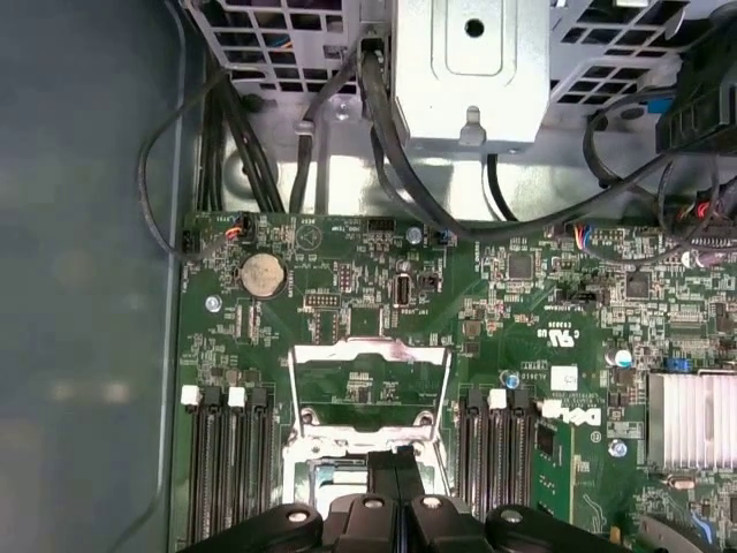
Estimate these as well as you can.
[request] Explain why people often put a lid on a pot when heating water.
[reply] A lid traps heat and steam, so the water boils sooner and uses less energy.
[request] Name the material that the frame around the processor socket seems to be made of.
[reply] Shiny metal
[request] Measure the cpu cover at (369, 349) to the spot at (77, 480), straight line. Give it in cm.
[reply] 12.2cm
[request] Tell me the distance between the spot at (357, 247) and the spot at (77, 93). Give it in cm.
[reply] 12.4cm
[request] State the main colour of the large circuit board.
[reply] Green
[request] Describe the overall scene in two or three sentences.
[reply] The inside of a computer is seen from above, with a circuit board full of small parts, memory slots and a processor socket. Dark cables run across the top near a metal box and a perforated panel. The dark jaws of a gripper reach in from the bottom edge, and a plain dark surface lies to the left.
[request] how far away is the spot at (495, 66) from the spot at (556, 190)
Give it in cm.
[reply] 11.4cm
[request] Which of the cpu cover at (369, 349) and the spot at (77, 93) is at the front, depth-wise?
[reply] The spot at (77, 93)
